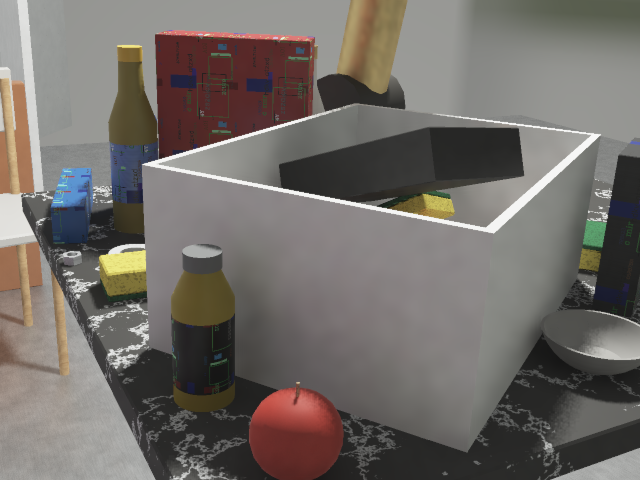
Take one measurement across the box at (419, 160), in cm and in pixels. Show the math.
True span ≈ 23.8 cm
Edges: (281, 183), (520, 144)
Span in pixels = √((520 - 281)² + (183 - 144)²) = 242 px
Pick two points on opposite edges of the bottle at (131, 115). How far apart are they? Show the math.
True span ≈ 23.3 cm
Edges: (128, 45), (138, 232)
Span in pixels = √((138 - 128)² + (232 - 45)²) = 187 px
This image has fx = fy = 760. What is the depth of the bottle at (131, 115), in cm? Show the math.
Distance from the camera = focal length · true span / span in pixels = 760 · 23.3 / 187 = 94.7 cm
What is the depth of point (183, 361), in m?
0.580
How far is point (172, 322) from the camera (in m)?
0.581
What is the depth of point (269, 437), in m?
0.490
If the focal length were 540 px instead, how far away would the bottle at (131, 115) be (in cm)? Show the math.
Distance from the camera = focal length · true span / span in pixels = 540 · 23.3 / 187 = 67.3 cm
